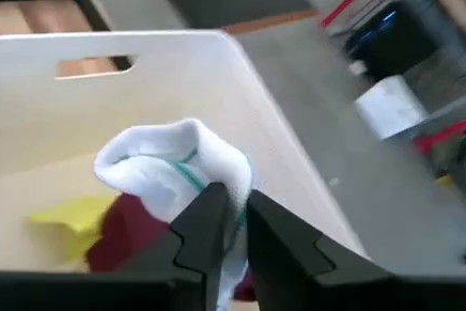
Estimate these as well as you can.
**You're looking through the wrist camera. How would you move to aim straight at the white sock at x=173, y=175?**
0.019 meters to the left, 0.006 meters up

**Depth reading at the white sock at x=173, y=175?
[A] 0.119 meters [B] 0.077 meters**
A

